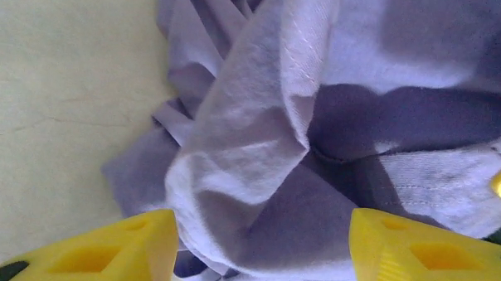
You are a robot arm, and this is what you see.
In the end effector's own frame, reaching the stretched purple fabric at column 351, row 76 takes a move of 32 mm right, 29 mm up and 43 mm forward.
